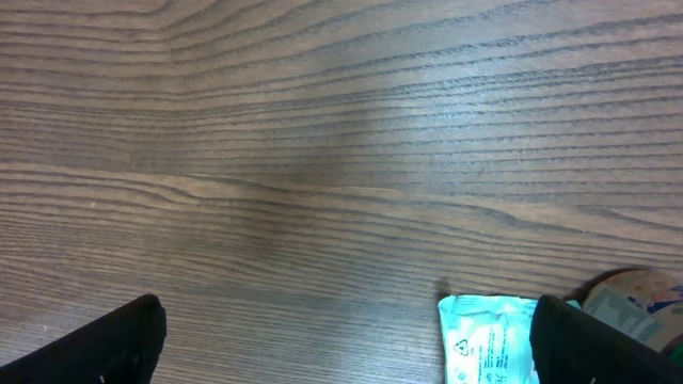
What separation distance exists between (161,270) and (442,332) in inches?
7.45

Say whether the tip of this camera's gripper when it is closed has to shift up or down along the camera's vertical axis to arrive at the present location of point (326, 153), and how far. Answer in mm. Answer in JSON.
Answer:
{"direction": "up", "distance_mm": 58}

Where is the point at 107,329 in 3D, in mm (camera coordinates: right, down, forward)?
(-50, 29, 72)

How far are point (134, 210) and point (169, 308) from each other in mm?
71

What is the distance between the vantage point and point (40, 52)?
0.713ft

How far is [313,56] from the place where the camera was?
0.20 metres

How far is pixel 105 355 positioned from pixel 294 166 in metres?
0.15

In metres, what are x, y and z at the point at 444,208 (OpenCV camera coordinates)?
(0.061, 0.009, 0.208)

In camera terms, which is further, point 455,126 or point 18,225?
point 18,225

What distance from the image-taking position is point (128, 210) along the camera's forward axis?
0.749 feet

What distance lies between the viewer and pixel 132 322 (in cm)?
8.0

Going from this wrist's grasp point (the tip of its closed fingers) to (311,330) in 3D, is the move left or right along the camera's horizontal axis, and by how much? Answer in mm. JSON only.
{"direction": "left", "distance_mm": 20}

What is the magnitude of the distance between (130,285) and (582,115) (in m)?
0.30

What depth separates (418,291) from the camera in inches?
8.56

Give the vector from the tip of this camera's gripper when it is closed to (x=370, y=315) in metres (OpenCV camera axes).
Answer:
(0.019, 0.045, 0.128)

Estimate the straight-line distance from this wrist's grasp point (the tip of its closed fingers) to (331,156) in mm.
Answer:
128

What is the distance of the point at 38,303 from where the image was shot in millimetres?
246

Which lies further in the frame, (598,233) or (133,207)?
(133,207)

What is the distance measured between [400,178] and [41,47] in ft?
0.79

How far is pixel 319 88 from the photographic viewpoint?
20.4 cm

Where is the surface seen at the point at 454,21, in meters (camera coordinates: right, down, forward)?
(0.062, -0.095, 0.191)

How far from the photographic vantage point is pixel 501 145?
0.20 metres

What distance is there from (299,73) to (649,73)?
192mm

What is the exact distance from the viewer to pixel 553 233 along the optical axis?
0.20 meters

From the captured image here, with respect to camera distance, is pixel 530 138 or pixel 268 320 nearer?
pixel 530 138
